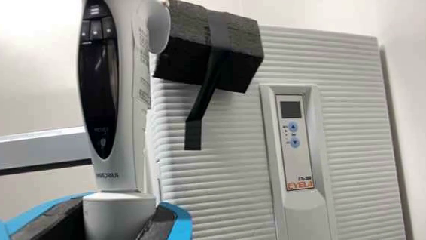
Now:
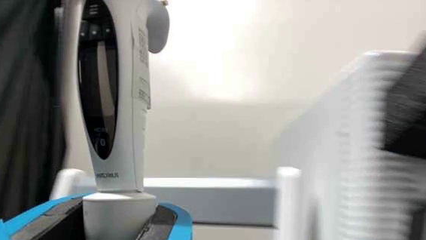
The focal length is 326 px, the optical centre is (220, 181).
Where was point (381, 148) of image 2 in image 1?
[154, 76]
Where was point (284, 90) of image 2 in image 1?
hidden
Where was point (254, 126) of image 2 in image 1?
hidden
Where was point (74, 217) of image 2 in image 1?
on the gripper
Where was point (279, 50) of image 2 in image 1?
hidden
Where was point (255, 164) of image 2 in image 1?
hidden
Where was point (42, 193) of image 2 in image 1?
out of view
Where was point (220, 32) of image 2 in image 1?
[71, 22]
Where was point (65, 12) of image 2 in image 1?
out of view
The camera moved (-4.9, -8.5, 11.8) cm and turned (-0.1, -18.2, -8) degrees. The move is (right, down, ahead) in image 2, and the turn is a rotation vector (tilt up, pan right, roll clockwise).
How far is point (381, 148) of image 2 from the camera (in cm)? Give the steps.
Match in image 1: (154, 76)
Lens distortion: small
Corrected for the turn = (154, 76) rotated by (0.1, 18.2, 8) degrees = (274, 75)
Shift in x = 274 - 381 = -107 px
Pixels from centre = 274 - 220 = 54 px
Depth = (focal length * move right - pixels from centre * move ahead) / shift = (326 * (-4.9) - 54 * 11.8) / (-107) = (-1597.4 - 637.2) / (-107) = -2234.6 / (-107) = 20.9 cm
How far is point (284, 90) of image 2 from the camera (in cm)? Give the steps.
Match in image 1: hidden, so can't triangulate
Depth by eye ≈ 101.7 cm
